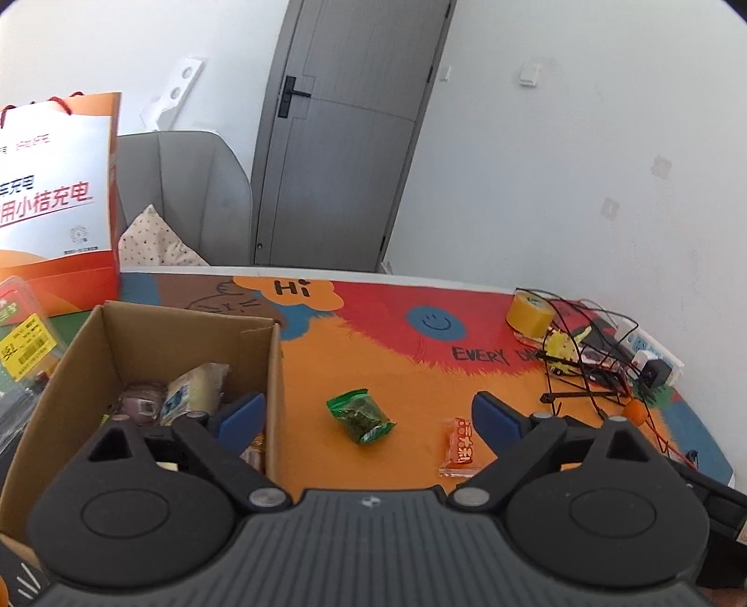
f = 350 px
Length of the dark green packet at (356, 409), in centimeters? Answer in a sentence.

From one end to the other, the dark green packet at (356, 409) is roughly 5 cm.

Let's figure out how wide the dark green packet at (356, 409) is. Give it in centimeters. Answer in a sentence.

The physical width of the dark green packet at (356, 409) comes out to 3 cm.

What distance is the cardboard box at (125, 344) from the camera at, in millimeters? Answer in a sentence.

Seen from the camera, the cardboard box at (125, 344) lies at a depth of 235 mm.

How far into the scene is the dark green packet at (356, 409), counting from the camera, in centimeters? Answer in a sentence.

From where the picture was taken, the dark green packet at (356, 409) is about 30 cm away.

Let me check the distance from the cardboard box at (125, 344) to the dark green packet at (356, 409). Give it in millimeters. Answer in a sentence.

The estimated distance from the dark green packet at (356, 409) to the cardboard box at (125, 344) is 208 mm.

